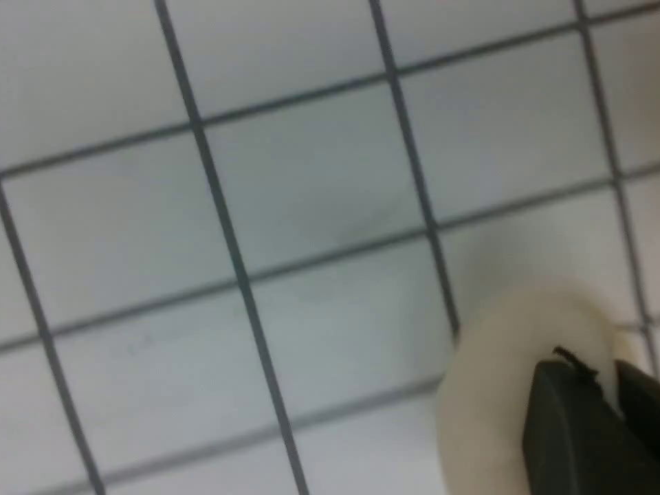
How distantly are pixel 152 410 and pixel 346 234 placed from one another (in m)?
0.064

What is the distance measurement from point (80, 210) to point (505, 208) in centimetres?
10.3

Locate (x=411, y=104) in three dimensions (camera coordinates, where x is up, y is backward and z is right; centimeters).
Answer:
(3.5, -15.0, 2.0)

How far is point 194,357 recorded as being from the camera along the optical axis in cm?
15.3

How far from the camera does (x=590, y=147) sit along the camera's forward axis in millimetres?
155

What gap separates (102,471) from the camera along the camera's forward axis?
15.4 centimetres

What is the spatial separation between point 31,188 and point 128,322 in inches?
1.51

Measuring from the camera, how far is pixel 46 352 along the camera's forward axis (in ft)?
0.494

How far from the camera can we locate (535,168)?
0.506 ft

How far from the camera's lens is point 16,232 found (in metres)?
0.147

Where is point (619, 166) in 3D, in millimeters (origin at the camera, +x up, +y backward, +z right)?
(20, -156, 73)

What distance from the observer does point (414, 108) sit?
0.494 feet

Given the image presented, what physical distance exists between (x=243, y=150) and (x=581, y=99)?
84mm

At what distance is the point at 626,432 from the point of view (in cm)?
9.2

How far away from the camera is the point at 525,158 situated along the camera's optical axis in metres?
0.154

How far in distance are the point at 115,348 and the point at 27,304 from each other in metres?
0.023

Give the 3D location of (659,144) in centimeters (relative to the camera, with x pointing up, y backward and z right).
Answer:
(2.6, -15.6, 8.3)

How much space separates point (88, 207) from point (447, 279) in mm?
89
